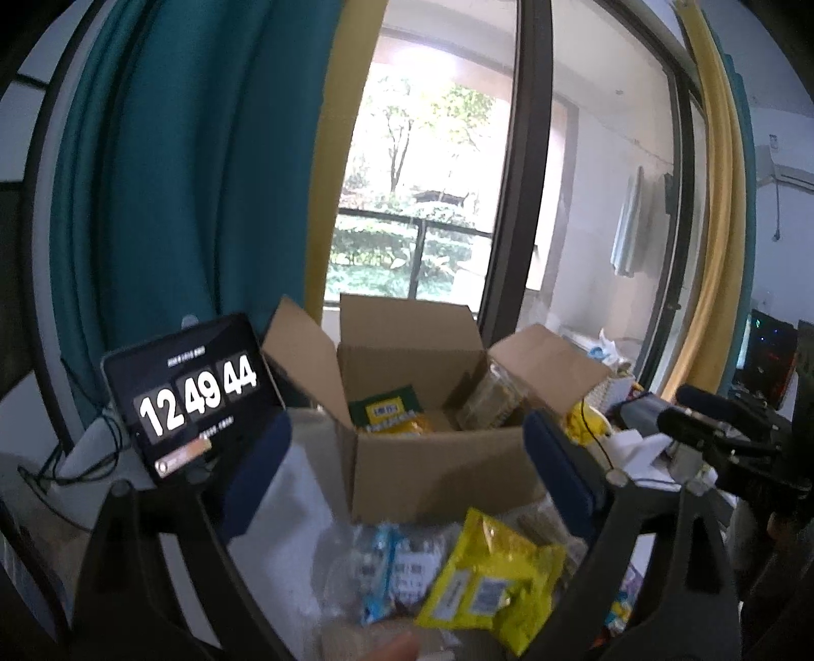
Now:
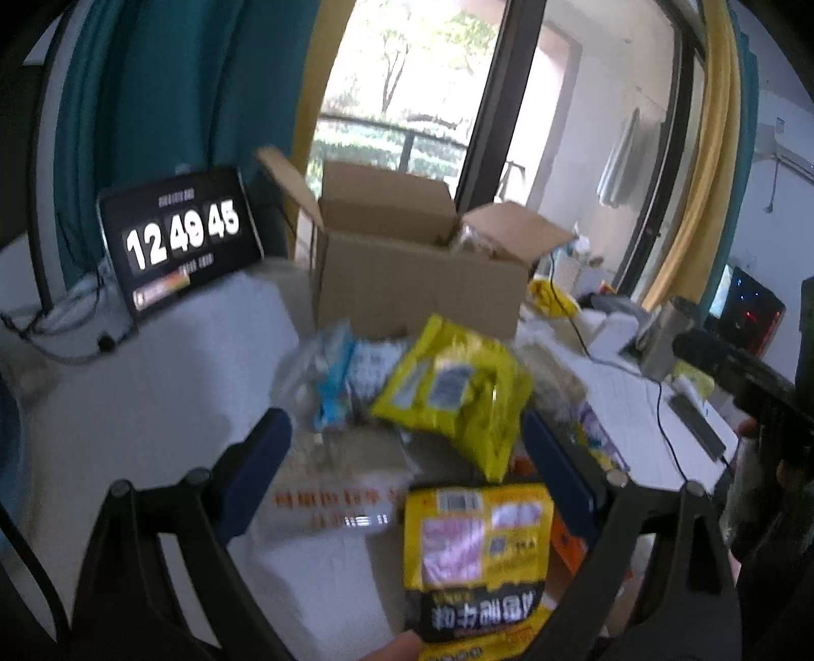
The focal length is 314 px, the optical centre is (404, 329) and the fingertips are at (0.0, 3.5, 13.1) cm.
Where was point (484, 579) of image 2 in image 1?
out of view
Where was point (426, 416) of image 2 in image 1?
[466, 620]
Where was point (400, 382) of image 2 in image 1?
[441, 594]
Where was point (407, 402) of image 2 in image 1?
[449, 614]
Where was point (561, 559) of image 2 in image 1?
out of view
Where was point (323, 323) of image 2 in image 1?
[359, 515]
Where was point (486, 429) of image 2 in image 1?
[519, 626]
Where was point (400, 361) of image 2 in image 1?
[440, 571]
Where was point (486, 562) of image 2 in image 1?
out of view
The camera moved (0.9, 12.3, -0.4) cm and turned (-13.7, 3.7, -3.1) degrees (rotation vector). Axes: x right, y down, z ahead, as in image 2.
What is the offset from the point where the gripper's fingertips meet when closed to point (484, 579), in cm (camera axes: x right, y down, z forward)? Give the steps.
Match in image 1: out of view, so can't triangulate
Depth ≈ 14.6 cm
Right of the camera ≈ 5.0 cm
Down from the camera ≈ 15.8 cm
Offset = (right, down, depth) − fingertips = (5.0, 15.8, 14.6) − (0.0, 3.5, 13.1) = (5.0, 12.3, 1.5) cm
Between the fingers? no
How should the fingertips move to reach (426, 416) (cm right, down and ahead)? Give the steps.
Match in image 1: (466, 620)
Lens distortion: too large to triangulate
Depth ≈ 21.5 cm
Right of the camera = (x − centre x) × depth / focal length = (426 − 404) × 21.5 / 314 = 1.5 cm
Down from the camera = (y − centre y) × depth / focal length = (416 − 329) × 21.5 / 314 = 6.0 cm
Offset = (right, down, depth) − fingertips = (1.5, 6.0, 21.5) − (0.0, 3.5, 13.1) = (1.5, 2.5, 8.4) cm
Between the fingers? no
